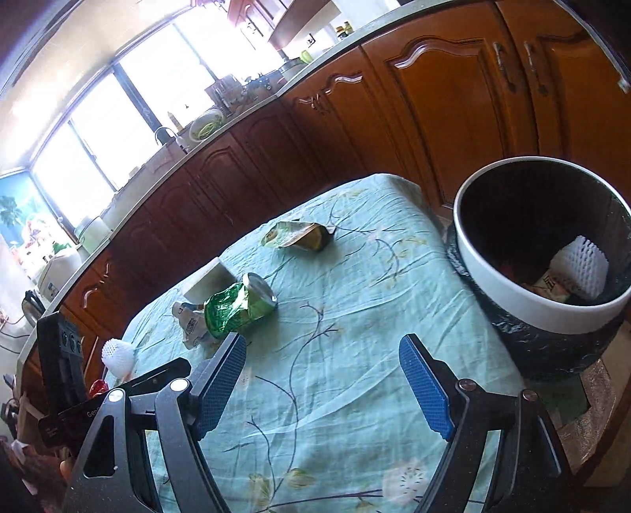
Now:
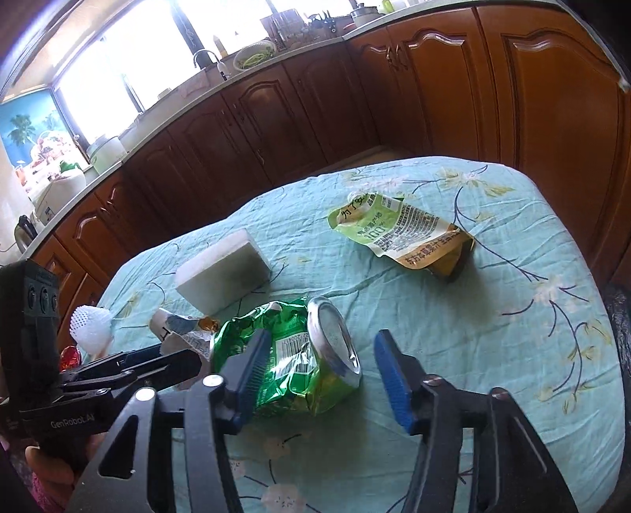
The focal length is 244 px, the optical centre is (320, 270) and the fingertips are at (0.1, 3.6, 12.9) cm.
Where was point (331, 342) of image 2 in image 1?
[255, 286]
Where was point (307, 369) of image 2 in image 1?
[245, 298]
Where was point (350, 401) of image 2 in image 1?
[272, 315]
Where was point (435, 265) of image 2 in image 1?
[307, 244]
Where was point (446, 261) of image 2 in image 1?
[313, 240]
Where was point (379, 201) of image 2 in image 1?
[282, 225]
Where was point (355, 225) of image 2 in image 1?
[273, 240]
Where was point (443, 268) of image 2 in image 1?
[314, 245]
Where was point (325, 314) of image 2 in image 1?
[253, 277]
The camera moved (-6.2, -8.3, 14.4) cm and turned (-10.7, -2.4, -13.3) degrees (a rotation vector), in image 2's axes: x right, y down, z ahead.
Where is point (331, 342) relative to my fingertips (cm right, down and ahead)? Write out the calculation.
In image 1: (255, 286)
Lens distortion: small
Without the rotation = (255, 286) rotated by (10.7, 2.4, 13.3) degrees = (268, 226)
Disparity in y = 226 - 342 = -116 px
Pixels from centre = 226 - 270 = -44 px
Depth = (focal length * move down - pixels from centre * move ahead) / disparity = (244 * (-8.3) - (-44) * 14.4) / (-116) = (-2025.2 - (-633.6)) / (-116) = -1391.6 / (-116) = 12.0 cm
Right of the camera = (x - centre x) * depth / focal length = (331 - 320) * 12.0 / 244 = 0.5 cm
Down from the camera = (y - centre y) * depth / focal length = (342 - 270) * 12.0 / 244 = 3.5 cm
From the fingertips = (right, down, depth) - fingertips = (0.5, 3.5, 12.0) - (0.1, 3.6, 12.9) = (0.4, -0.1, -0.9) cm
Is that point where the fingertips would close? yes
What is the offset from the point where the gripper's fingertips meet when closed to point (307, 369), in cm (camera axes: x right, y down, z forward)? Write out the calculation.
In image 1: (245, 298)
Lens distortion: small
Without the rotation = (245, 298) rotated by (10.7, 2.4, 13.3) degrees = (257, 236)
Disparity in y = 236 - 369 = -133 px
Pixels from centre = 236 - 270 = -34 px
Depth = (focal length * move down - pixels from centre * move ahead) / disparity = (244 * (-8.3) - (-34) * 14.4) / (-133) = (-2025.2 - (-489.6)) / (-133) = -1535.6 / (-133) = 11.5 cm
Right of the camera ≈ -0.7 cm
Down from the camera ≈ 5.0 cm
From the fingertips = (right, down, depth) - fingertips = (-0.7, 5.0, 11.5) - (0.1, 3.6, 12.9) = (-0.8, 1.4, -1.4) cm
Is that point where the fingertips would close? yes
